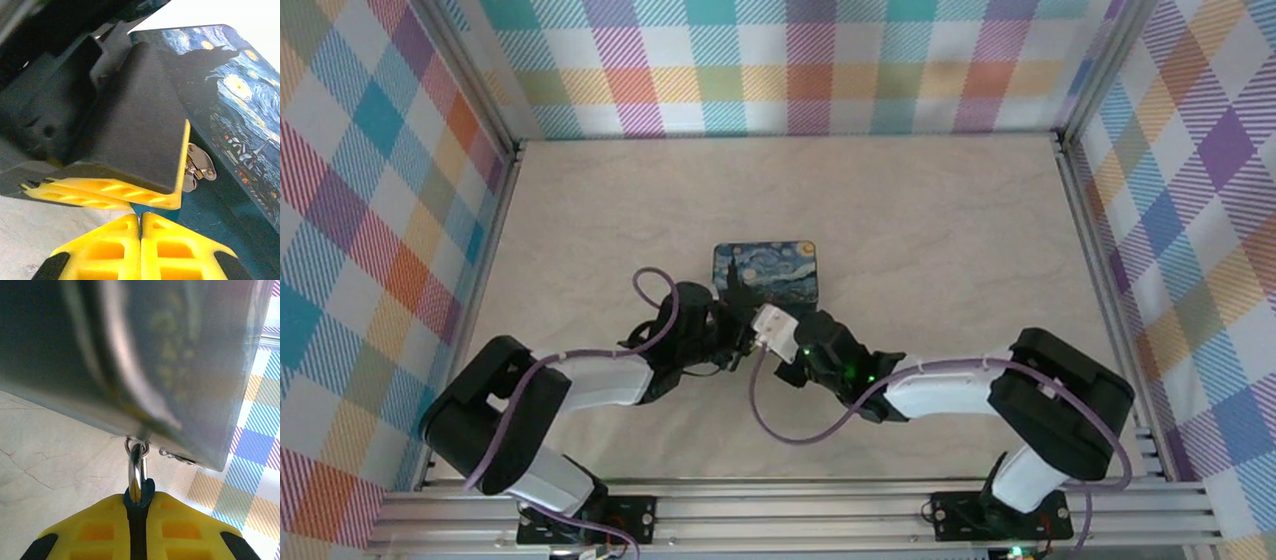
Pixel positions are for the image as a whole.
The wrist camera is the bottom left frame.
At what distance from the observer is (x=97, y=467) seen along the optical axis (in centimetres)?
17.8

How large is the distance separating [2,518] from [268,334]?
2.727 feet

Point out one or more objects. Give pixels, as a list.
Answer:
- padlock [138, 490]

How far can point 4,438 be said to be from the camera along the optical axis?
0.101 m

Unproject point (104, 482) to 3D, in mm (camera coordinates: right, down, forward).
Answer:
(-31, 53, 195)

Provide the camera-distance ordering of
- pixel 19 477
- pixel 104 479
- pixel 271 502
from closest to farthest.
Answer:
pixel 19 477
pixel 104 479
pixel 271 502

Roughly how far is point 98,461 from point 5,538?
76mm

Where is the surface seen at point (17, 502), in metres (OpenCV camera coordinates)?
(-0.065, 0.044, 0.119)

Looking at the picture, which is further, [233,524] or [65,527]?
[233,524]

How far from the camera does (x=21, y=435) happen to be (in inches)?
4.26

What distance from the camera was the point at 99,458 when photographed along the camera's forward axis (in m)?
0.176

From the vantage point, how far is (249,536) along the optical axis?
630 millimetres

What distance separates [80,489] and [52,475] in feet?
0.119

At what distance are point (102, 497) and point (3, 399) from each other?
0.133 meters

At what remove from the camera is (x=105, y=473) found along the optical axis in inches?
7.58

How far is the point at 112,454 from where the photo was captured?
19.3 centimetres

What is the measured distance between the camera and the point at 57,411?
0.392ft

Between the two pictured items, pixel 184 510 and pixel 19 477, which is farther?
pixel 19 477
